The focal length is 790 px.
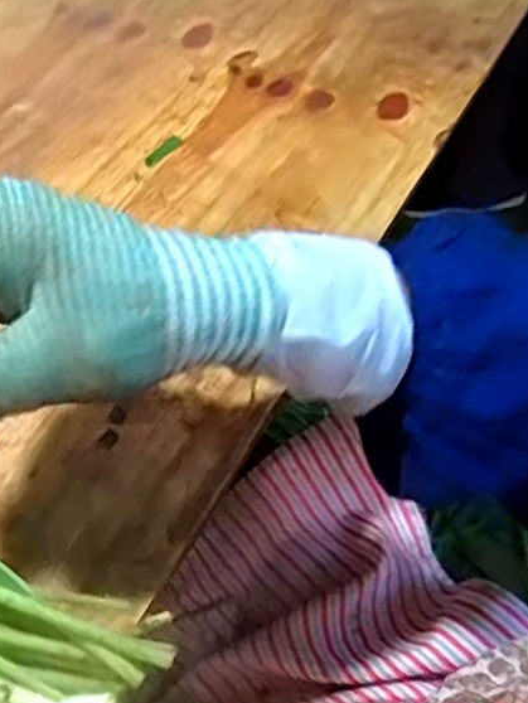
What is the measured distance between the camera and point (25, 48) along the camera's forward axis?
1.654 feet

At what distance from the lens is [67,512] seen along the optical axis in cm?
32.5

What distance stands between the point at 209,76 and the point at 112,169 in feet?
0.34

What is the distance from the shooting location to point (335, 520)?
491 millimetres

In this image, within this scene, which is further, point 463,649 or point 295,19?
point 295,19

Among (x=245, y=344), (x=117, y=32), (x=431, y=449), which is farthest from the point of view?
(x=117, y=32)

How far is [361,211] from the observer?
1.479 feet

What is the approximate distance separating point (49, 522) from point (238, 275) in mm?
140

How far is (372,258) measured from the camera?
28.9 centimetres

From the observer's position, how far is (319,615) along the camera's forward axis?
44.4cm

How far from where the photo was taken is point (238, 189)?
1.463 ft

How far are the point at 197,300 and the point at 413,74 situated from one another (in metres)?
0.34

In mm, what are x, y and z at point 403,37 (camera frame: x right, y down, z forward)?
(86, -201, 551)

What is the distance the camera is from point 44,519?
0.32 meters

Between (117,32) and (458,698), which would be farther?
(117,32)

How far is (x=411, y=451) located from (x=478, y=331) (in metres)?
0.05

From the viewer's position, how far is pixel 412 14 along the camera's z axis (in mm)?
565

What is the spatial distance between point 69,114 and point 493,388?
0.30m

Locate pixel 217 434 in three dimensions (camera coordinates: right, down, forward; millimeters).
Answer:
(-22, 38, 354)

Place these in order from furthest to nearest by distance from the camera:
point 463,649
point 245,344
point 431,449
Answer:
point 463,649, point 431,449, point 245,344

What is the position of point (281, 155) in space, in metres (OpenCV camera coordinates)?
(0.007, -0.109, 0.465)

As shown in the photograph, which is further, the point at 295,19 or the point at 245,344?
the point at 295,19
